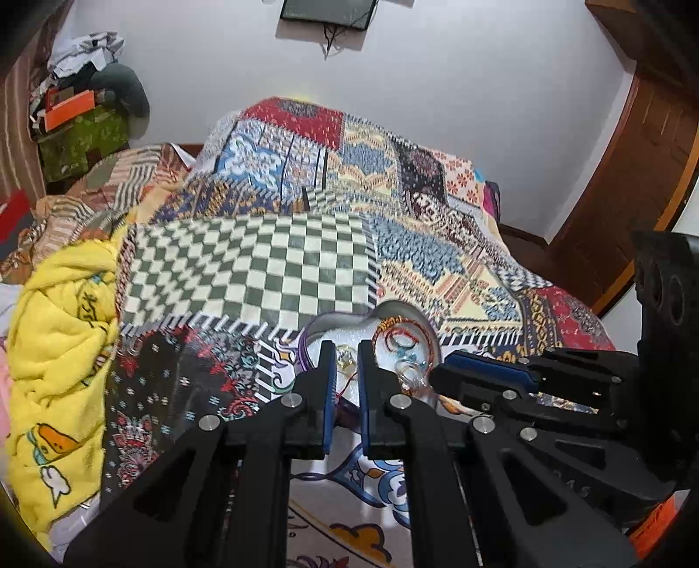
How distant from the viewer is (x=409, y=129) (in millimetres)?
1251

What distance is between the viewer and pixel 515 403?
0.300 ft

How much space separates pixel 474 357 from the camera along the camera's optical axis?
0.449 feet

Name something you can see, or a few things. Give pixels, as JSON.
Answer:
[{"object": "yellow blanket", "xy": [57, 349]}, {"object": "wall screen", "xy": [327, 12]}, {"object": "wooden door", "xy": [634, 174]}, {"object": "gold ring", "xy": [345, 358]}]

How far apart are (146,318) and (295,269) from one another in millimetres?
142

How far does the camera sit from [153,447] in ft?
0.397

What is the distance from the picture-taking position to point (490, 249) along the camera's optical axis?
551 mm

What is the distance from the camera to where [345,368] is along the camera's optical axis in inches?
6.57

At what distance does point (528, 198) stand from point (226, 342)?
2.077 m

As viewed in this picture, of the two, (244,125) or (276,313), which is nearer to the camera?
(276,313)

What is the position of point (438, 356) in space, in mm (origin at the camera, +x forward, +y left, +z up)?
(183, -64, -54)

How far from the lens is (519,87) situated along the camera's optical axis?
990mm

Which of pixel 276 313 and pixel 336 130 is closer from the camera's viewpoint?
pixel 276 313

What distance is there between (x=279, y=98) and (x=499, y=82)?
4.072 ft

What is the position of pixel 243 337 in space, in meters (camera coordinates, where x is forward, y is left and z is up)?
(0.179, 0.077, -0.040)

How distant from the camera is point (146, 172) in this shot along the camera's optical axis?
0.606 metres

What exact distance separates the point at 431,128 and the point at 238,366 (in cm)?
149.0

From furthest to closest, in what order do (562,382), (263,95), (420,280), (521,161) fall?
(521,161) → (263,95) → (420,280) → (562,382)
